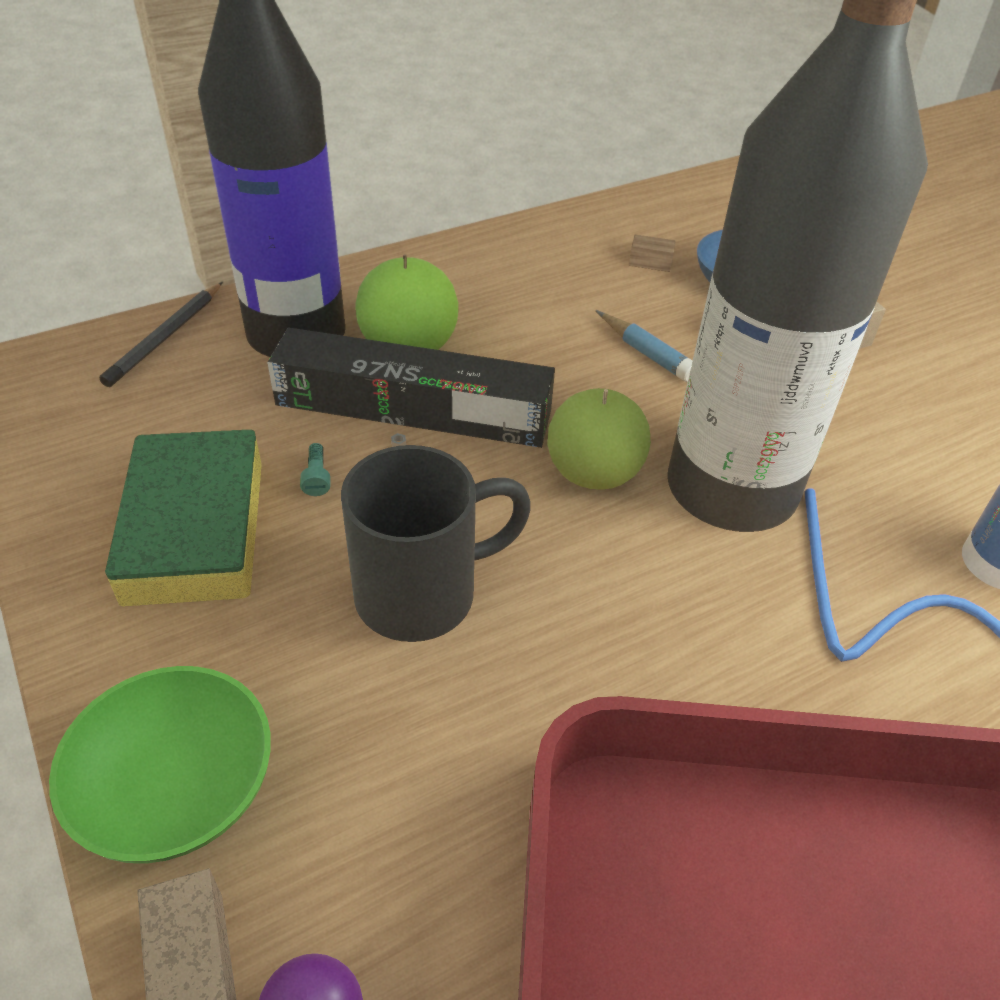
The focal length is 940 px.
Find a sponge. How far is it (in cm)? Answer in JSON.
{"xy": [187, 519], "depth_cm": 55.0}
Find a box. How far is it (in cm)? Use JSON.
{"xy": [412, 386], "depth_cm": 62.9}
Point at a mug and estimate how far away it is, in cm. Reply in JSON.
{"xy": [424, 567], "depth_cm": 48.7}
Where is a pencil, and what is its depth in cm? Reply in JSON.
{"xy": [157, 336], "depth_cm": 70.3}
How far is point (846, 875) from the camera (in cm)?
44.6
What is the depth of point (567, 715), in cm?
44.9
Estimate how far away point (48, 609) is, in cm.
54.0
